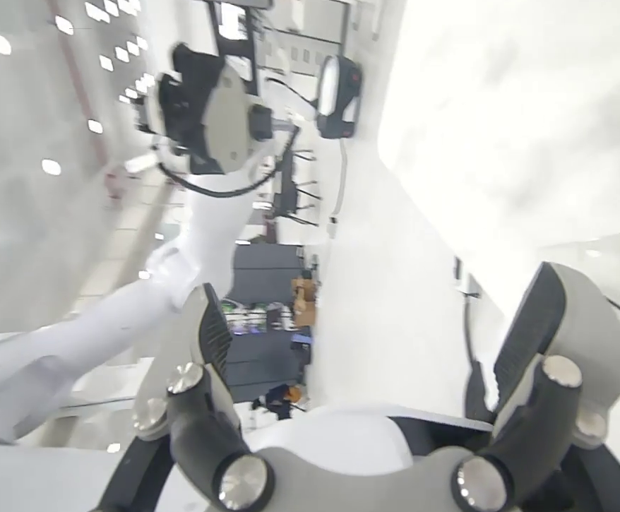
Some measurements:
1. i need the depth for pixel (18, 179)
5.27 m.
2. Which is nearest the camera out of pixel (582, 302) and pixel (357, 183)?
Pixel (582, 302).
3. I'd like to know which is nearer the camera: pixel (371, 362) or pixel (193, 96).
Pixel (193, 96).
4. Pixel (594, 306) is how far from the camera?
0.07 m.
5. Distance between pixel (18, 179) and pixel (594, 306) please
6.66 m.
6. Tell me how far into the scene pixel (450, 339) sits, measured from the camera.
1.45 m.
